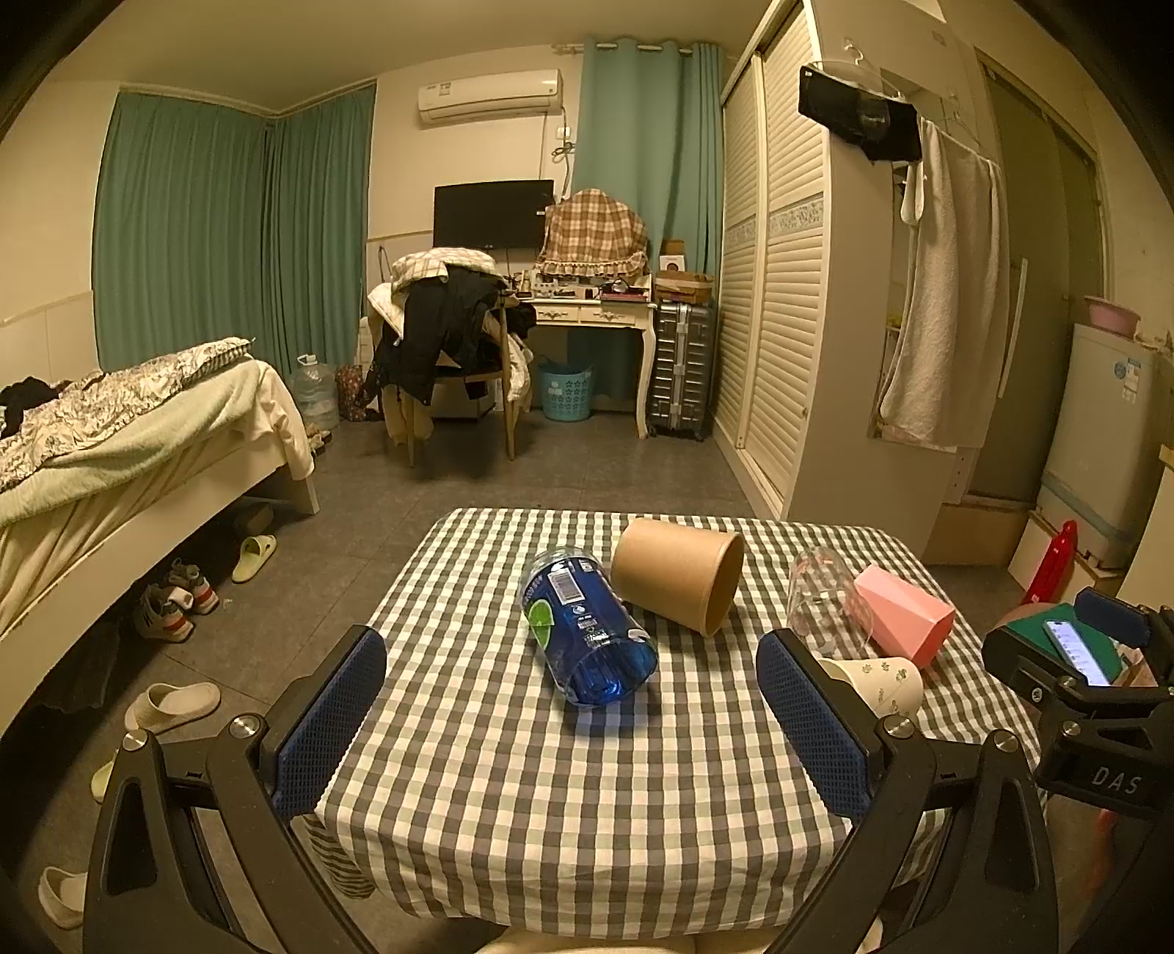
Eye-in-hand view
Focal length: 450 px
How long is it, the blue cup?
The span of the blue cup along its longest direction is 122 mm.
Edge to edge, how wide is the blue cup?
To grasp the blue cup, the gripper must open about 62 mm.
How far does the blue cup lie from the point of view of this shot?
From where the picture was taken, the blue cup is about 269 mm away.
